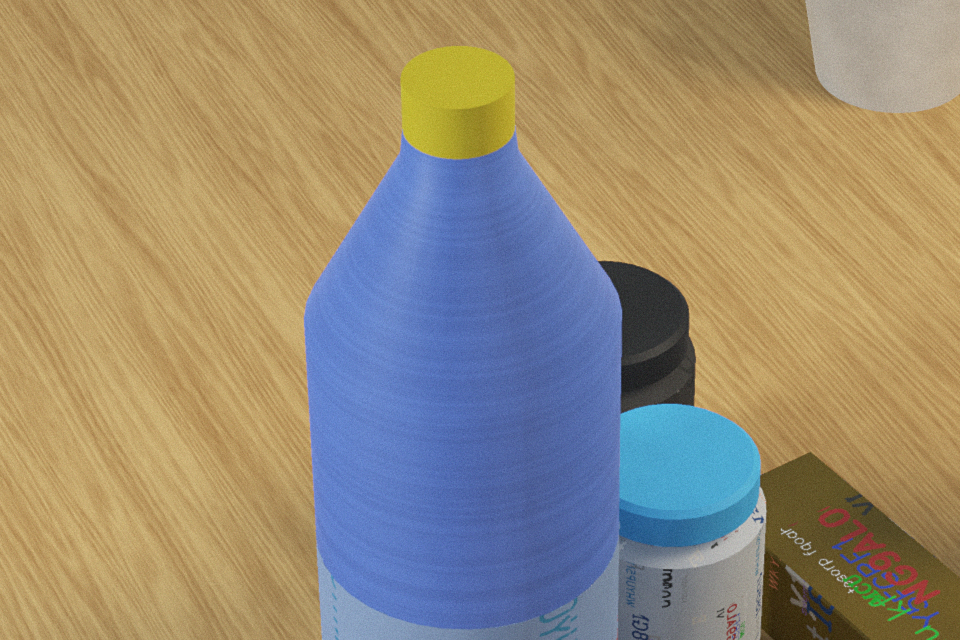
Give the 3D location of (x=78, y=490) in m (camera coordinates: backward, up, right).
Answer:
(-1.245, -0.062, -0.147)

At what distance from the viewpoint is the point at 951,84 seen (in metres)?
1.430

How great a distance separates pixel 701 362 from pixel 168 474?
0.683ft

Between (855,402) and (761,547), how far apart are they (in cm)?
22.1

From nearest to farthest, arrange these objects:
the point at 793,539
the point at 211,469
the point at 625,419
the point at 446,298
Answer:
the point at 446,298 < the point at 625,419 < the point at 793,539 < the point at 211,469

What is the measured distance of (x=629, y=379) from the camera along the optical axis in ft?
3.693

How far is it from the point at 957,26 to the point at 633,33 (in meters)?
0.152

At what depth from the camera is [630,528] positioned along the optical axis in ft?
3.428

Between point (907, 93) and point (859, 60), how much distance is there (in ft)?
0.085

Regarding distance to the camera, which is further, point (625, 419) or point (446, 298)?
point (625, 419)

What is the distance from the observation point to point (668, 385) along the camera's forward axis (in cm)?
113.8

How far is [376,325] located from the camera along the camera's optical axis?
2.992 feet

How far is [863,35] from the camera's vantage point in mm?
1404

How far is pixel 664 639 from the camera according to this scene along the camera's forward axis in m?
1.065

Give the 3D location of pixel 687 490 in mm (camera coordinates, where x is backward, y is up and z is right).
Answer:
(-1046, -52, 64)

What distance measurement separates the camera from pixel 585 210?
1.379 m
